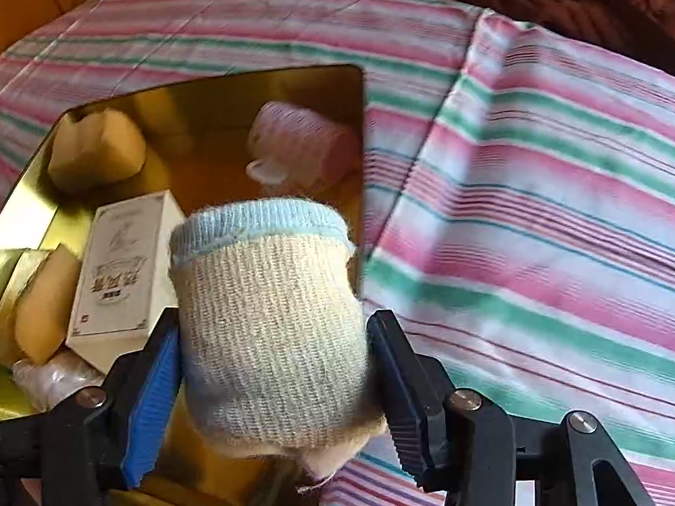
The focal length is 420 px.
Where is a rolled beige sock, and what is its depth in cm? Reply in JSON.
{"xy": [265, 317], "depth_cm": 9.9}
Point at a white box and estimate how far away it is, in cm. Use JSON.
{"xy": [123, 269], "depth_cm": 20.8}
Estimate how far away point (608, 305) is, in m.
0.176
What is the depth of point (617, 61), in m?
0.279
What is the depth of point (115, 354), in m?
0.190
